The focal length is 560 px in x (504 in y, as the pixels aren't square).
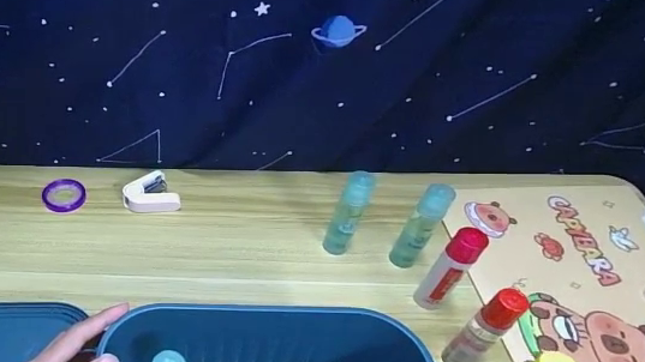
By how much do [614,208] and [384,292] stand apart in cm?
32.7

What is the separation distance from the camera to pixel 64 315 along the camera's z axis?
1.755ft

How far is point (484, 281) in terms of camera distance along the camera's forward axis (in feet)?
2.225

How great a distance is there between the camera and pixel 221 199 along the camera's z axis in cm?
69.3

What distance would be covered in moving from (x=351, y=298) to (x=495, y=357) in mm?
140

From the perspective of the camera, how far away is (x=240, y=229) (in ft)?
2.184

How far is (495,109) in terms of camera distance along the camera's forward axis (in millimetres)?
715

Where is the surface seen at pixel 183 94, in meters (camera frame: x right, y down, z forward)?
(-0.149, -0.107, 0.606)

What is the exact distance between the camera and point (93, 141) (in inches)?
25.13

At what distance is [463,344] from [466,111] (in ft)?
0.946

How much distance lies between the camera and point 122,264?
23.36 inches

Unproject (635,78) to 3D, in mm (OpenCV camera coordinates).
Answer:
(311, -120, 708)

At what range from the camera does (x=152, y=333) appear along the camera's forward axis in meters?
0.448

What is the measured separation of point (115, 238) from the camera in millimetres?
616

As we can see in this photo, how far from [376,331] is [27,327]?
33.3 cm

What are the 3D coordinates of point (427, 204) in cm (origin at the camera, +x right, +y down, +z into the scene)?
(9.6, 2.5, 59.8)

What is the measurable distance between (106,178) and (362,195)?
0.315m
